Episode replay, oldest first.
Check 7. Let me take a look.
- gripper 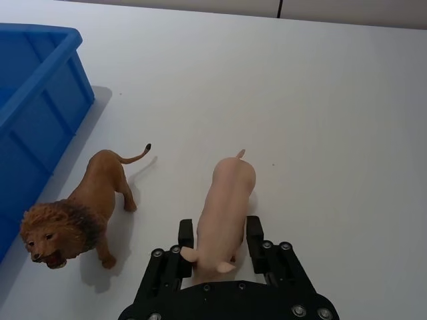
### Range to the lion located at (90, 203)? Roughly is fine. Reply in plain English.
The camera sees the lion located at (90, 203) at a depth of 6 inches.

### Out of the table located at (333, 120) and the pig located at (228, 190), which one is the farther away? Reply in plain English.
As for the table located at (333, 120) and the pig located at (228, 190), the farther away is the table.

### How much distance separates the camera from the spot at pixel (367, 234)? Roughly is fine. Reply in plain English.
The camera's distance to the spot at pixel (367, 234) comes out to 8 inches.

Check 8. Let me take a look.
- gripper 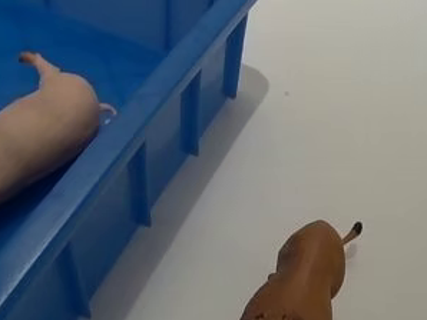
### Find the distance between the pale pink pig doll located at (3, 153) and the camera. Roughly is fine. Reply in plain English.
The pale pink pig doll located at (3, 153) sits 9 inches from the camera.

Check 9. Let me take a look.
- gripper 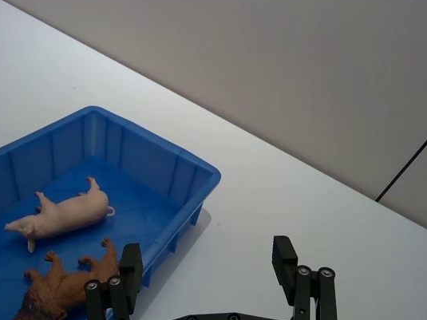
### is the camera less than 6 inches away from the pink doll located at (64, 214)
no

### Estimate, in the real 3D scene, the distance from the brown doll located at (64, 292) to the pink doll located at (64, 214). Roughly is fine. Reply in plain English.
The real-world distance between the brown doll located at (64, 292) and the pink doll located at (64, 214) is approximately 3 inches.

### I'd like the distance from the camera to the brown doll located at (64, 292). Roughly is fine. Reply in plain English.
As far as I can tell, the brown doll located at (64, 292) is 9 inches from the camera.

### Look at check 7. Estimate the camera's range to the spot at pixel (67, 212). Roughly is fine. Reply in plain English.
The spot at pixel (67, 212) has a depth from the camera of 5 inches.

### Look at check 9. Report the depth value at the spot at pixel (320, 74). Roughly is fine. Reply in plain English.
The distance between the lens and the spot at pixel (320, 74) is 18 inches.

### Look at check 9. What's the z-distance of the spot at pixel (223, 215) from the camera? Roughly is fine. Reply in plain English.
The depth of the spot at pixel (223, 215) is 15 inches.

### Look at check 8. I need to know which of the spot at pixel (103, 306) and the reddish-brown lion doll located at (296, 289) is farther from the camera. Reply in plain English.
Looking at the spot at pixel (103, 306) and the reddish-brown lion doll located at (296, 289), the one further back is the spot at pixel (103, 306).

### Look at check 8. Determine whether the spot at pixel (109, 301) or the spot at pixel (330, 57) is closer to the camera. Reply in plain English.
The nearer to the camera, of the spot at pixel (109, 301) and the spot at pixel (330, 57), is the spot at pixel (109, 301).

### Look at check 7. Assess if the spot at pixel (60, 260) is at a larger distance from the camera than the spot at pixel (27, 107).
no

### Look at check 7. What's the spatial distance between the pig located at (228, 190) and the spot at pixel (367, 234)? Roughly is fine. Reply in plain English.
As the crow flies, the pig located at (228, 190) to the spot at pixel (367, 234) is 5 inches.

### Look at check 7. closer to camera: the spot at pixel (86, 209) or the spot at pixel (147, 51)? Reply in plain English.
Measured from the camera, the closer of the spot at pixel (86, 209) and the spot at pixel (147, 51) is the spot at pixel (86, 209).

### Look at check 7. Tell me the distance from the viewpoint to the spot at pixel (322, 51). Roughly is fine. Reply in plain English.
From where the picture was taken, the spot at pixel (322, 51) is about 14 inches away.

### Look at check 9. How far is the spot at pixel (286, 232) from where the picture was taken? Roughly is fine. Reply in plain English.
As far as I can tell, the spot at pixel (286, 232) is 15 inches from the camera.

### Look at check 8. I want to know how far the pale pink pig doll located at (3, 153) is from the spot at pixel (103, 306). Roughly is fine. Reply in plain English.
A string stretched from the pale pink pig doll located at (3, 153) to the spot at pixel (103, 306) would measure 3 inches.

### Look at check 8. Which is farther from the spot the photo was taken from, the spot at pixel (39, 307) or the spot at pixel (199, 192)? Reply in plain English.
From the camera's viewpoint, the farther of the spot at pixel (39, 307) and the spot at pixel (199, 192) is the spot at pixel (199, 192).

